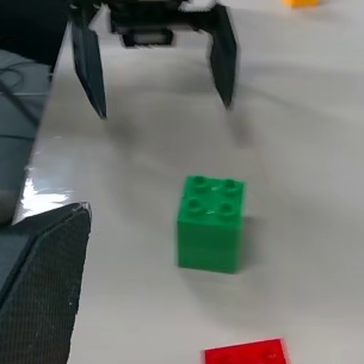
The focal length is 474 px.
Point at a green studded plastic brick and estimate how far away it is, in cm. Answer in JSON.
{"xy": [212, 222], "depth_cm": 21.4}
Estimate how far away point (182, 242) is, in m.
0.23
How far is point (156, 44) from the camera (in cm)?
33.1
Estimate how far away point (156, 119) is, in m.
0.33
